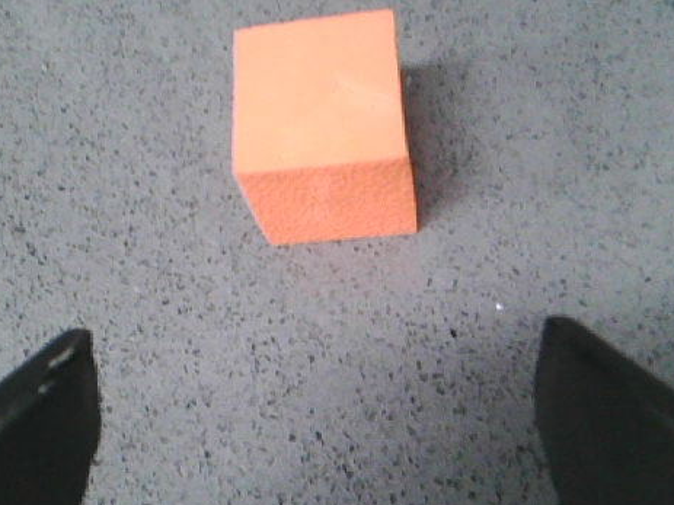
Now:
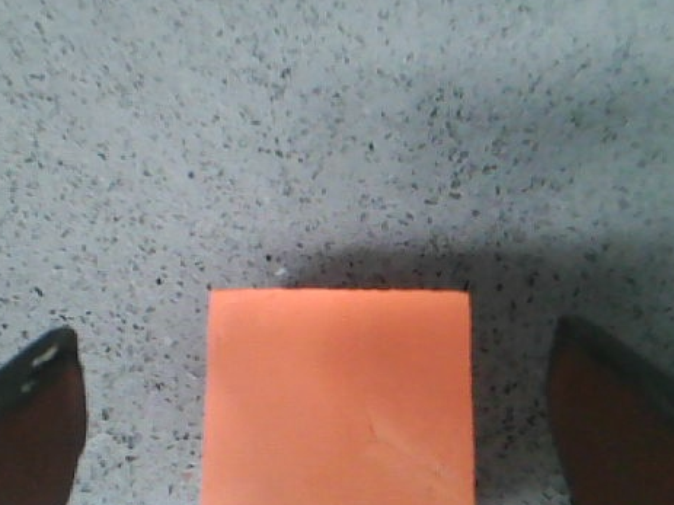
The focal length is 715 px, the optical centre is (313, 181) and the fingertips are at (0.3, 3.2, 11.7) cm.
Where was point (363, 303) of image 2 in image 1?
[328, 23]
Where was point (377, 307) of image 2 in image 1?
[337, 24]
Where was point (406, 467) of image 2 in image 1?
[358, 97]
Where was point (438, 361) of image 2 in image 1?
[376, 44]
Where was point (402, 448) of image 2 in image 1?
[355, 89]
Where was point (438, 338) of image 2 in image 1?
[375, 33]
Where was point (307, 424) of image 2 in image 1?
[296, 84]
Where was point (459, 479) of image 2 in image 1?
[390, 98]
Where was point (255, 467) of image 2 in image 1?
[265, 109]
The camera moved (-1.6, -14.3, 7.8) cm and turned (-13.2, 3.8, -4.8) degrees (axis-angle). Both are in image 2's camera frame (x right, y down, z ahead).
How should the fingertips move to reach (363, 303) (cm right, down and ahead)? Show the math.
In image 1: (328, 23)
Lens distortion: small
With the camera's turn undone = (328, 23) rotated by (13.2, -3.8, 4.8) degrees = (301, -162)
Parallax in y = -162 - 303 = -465 px
Pixels from centre = -162 - 181 = -343 px
Depth = (focal length * move down - pixels from centre * move ahead) / parallax = (715 * (-14.3) - (-343) * 7.8) / (-465) = (-10224.5 - (-2675.4)) / (-465) = -7549.1 / (-465) = 16.2 cm
Right of the camera = (x - centre x) * depth / focal length = (363 - 313) * 16.2 / 715 = 1.1 cm
Down from the camera = (y - centre y) * depth / focal length = (303 - 181) * 16.2 / 715 = 2.8 cm
Offset = (right, down, depth) - fingertips = (1.1, 2.8, 16.2) - (0.3, 3.2, 11.7) = (0.8, -0.4, 4.5) cm
If I closed now, would that point be between the fingertips? no
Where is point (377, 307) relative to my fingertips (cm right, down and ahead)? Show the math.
In image 1: (337, 24)
Lens distortion: small
With the camera's turn undone = (337, 24) rotated by (13.2, -3.8, 4.8) degrees = (311, -160)
Parallax in y = -160 - 307 = -467 px
Pixels from centre = -160 - 181 = -341 px
Depth = (focal length * move down - pixels from centre * move ahead) / parallax = (715 * (-14.3) - (-341) * 7.8) / (-467) = (-10224.5 - (-2659.8)) / (-467) = -7564.7 / (-467) = 16.2 cm
Right of the camera = (x - centre x) * depth / focal length = (377 - 313) * 16.2 / 715 = 1.5 cm
Down from the camera = (y - centre y) * depth / focal length = (307 - 181) * 16.2 / 715 = 2.9 cm
Offset = (right, down, depth) - fingertips = (1.5, 2.9, 16.2) - (0.3, 3.2, 11.7) = (1.2, -0.3, 4.5) cm
If I closed now, would that point be between the fingertips? no
